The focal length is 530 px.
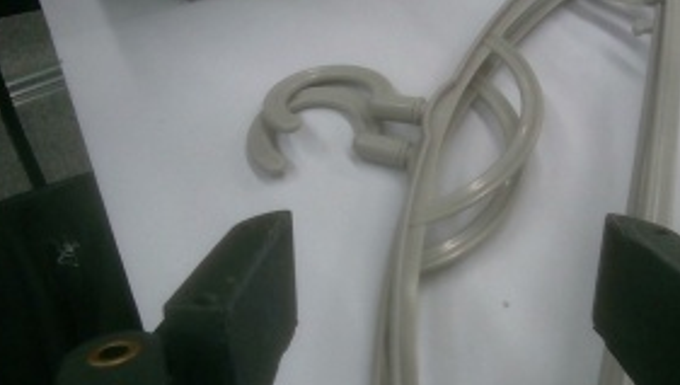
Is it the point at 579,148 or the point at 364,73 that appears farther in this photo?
the point at 364,73

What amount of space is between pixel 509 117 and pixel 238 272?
0.205m

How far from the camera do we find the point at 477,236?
0.722 ft

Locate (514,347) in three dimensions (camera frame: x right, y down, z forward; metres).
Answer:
(0.067, 0.059, 0.193)

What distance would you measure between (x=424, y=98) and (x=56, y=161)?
41.44 inches

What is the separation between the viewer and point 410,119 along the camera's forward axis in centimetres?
25.2

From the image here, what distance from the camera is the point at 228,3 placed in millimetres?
331

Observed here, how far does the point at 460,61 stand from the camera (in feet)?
0.868

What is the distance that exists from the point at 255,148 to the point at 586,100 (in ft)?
0.557

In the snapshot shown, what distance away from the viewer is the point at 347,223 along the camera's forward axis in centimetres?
23.3

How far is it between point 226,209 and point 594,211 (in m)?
0.165

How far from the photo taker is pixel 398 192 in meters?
0.240

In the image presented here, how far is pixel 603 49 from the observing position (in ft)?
0.924

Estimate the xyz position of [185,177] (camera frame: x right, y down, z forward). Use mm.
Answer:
(-72, -7, 257)

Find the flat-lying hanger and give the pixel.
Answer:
(514, 199)

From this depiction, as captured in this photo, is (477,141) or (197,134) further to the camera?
(197,134)

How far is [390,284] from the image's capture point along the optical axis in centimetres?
20.9

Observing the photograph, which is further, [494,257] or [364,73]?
[364,73]
